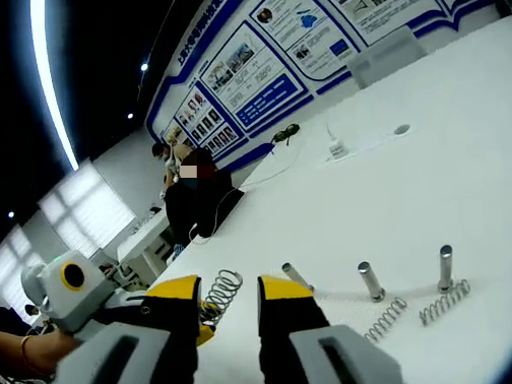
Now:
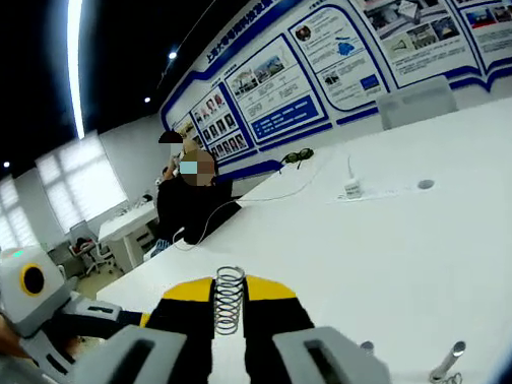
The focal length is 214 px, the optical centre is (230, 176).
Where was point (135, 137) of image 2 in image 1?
[128, 155]
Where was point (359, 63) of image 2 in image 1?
[324, 32]
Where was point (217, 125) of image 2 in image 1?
[204, 123]
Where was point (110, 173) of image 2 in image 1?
[112, 195]
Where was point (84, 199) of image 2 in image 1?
[95, 228]
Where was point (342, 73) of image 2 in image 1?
[311, 45]
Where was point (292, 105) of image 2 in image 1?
[270, 86]
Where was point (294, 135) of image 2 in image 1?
[279, 115]
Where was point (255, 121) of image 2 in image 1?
[239, 110]
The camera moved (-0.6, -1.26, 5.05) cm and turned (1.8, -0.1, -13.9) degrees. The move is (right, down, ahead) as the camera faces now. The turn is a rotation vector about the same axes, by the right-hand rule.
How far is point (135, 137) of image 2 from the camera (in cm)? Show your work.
In image 1: (128, 155)
Lens distortion: too large to triangulate
Depth by eye: about 446.6 cm
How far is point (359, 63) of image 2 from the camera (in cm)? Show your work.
In image 1: (324, 32)
Lens distortion: too large to triangulate
Depth by eye: about 153.5 cm
